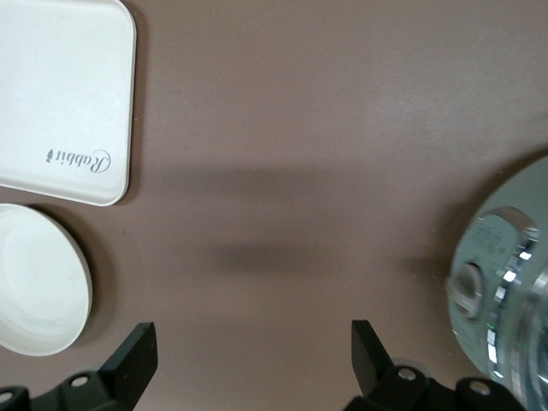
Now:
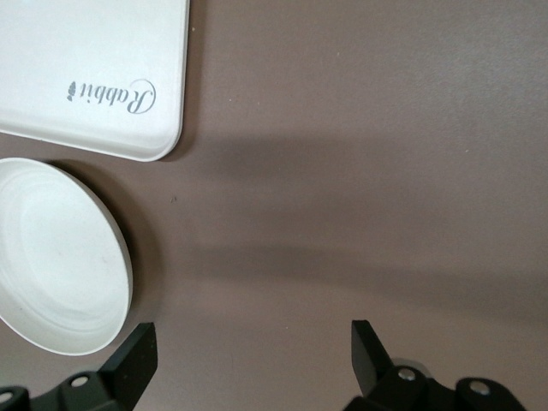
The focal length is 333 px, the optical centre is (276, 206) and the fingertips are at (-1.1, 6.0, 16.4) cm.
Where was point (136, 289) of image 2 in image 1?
[95, 300]
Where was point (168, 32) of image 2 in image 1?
[118, 119]
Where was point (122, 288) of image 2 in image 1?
[83, 301]
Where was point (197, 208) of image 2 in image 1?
[141, 238]
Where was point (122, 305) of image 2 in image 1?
[83, 314]
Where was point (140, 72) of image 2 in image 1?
[100, 145]
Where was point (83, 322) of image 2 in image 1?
[51, 329]
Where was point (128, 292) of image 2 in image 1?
[88, 303]
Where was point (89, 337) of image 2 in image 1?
[55, 341]
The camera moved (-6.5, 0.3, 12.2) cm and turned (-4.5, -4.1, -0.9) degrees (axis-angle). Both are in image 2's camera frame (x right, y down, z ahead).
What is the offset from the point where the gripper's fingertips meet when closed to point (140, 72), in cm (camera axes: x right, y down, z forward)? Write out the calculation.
In image 1: (100, 145)
Lens distortion: small
Without the rotation = (100, 145) rotated by (4.5, 4.1, 0.9) degrees = (128, 118)
Parallax in y = 118 - 72 = 46 px
Pixels from centre = 118 - 206 = -88 px
Depth = (focal length · move down - pixels from centre · move ahead) / parallax = (333 · 0.3 - (-88) · 12.2) / 46 = (99.9 - (-1073.6)) / 46 = 1173.5 / 46 = 25.5 cm
Right of the camera ≈ -10.4 cm
Down from the camera ≈ -10.4 cm
Offset = (right, down, depth) - fingertips = (-10.4, -10.4, 25.5) - (-1.1, 6.0, 16.4) = (-9.3, -16.4, 9.1) cm
Between the fingers? no
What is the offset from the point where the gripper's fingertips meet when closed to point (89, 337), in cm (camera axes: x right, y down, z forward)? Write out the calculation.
In image 1: (55, 341)
Lens distortion: small
Without the rotation = (55, 341) rotated by (4.5, 4.1, 0.9) degrees = (91, 303)
Parallax in y = 303 - 337 = -34 px
Pixels from centre = 303 - 206 = 97 px
Depth = (focal length · move down - pixels from centre · move ahead) / parallax = (333 · 0.3 - 97 · 12.2) / (-34) = (99.9 - 1183.4) / (-34) = -1083.5 / (-34) = 31.9 cm
Right of the camera ≈ -18.2 cm
Down from the camera ≈ 12.7 cm
Offset = (right, down, depth) - fingertips = (-18.2, 12.7, 31.9) - (-1.1, 6.0, 16.4) = (-17.1, 6.7, 15.5) cm
Between the fingers? no
